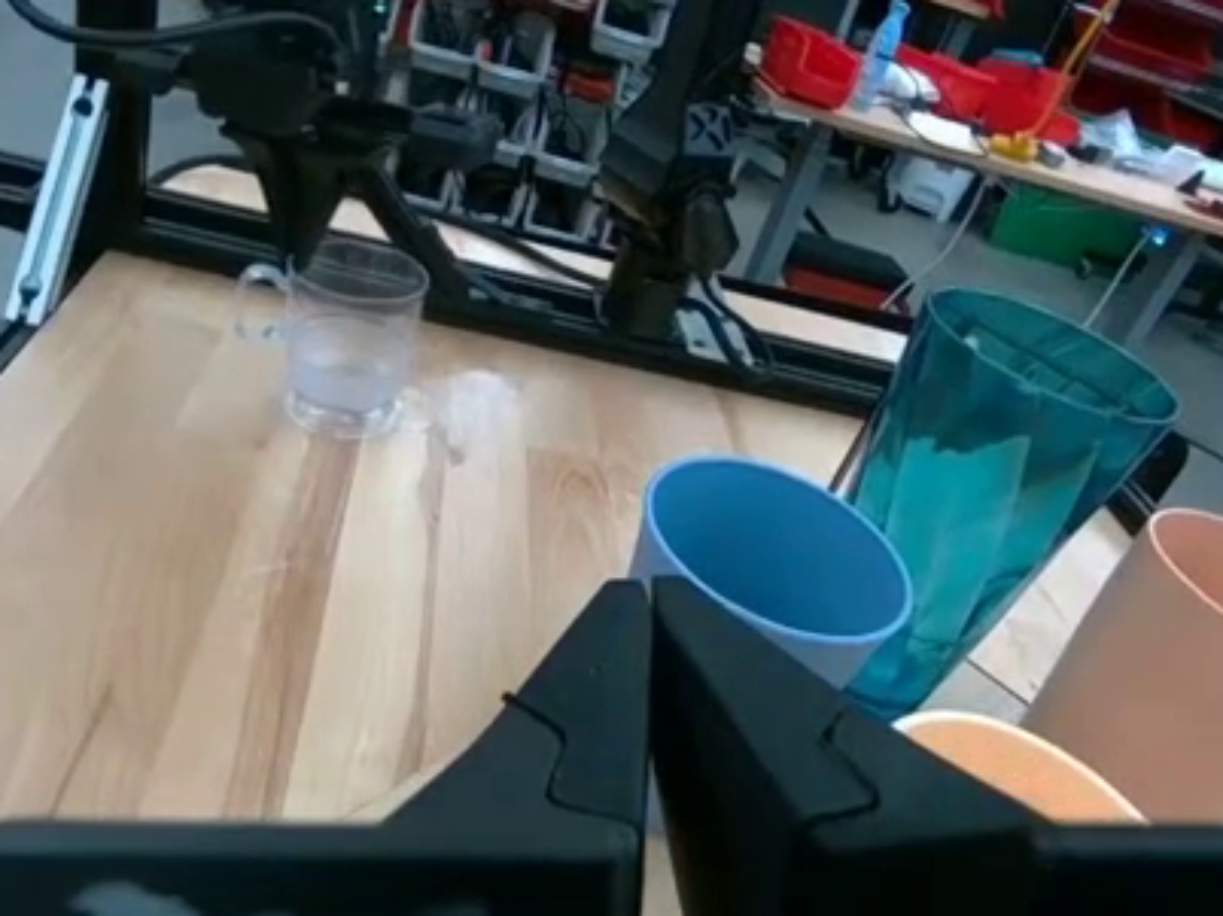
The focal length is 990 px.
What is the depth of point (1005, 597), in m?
0.360
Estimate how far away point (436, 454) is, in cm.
54.1
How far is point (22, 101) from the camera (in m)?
2.877
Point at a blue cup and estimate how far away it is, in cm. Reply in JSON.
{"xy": [746, 534], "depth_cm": 32.1}
